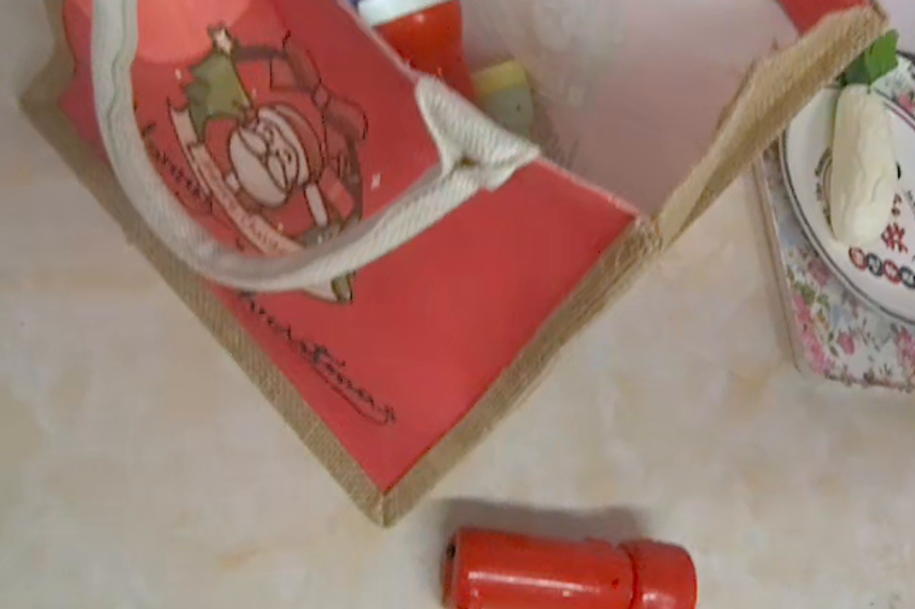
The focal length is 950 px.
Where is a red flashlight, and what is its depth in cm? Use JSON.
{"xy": [625, 587], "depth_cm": 45.4}
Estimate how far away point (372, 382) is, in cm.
39.2
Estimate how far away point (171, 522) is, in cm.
39.9
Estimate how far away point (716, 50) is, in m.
0.423
